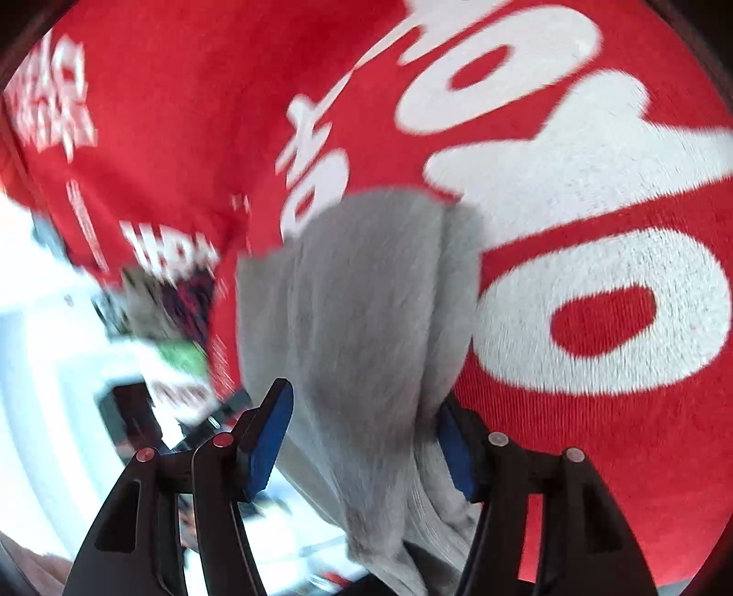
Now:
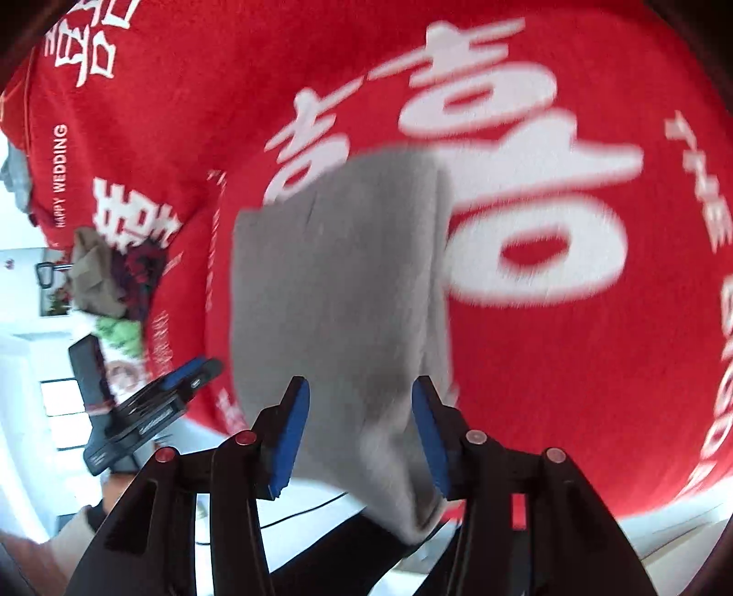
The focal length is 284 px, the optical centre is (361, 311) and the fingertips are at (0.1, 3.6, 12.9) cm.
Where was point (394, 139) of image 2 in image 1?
[396, 146]
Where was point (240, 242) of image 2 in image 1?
[240, 289]
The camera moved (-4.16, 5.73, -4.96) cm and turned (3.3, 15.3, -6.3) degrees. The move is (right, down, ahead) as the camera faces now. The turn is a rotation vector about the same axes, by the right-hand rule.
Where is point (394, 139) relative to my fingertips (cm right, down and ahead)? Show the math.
Same point in image 1: (396, 146)
Lens distortion: large, but it has little effect on this depth
Corrected for the turn = (396, 146) rotated by (-3.3, -15.3, 6.3) degrees = (336, 168)
Shift in x = 336 − 394 = -58 px
Pixels from centre = 336 − 361 = -25 px
Depth = (focal length × move right − pixels from centre × move ahead) / shift = (284 × (-4.16) − (-25) × (-4.96)) / (-58) = (-1181.44 − 124) / (-58) = -1305.44 / (-58) = 22.5 cm
Right of the camera ≈ 3.0 cm
Down from the camera ≈ -15.9 cm
Offset = (right, down, depth) − fingertips = (3.0, -15.9, 22.5) − (0.1, 3.6, 12.9) = (2.9, -19.5, 9.6) cm
Between the fingers? no
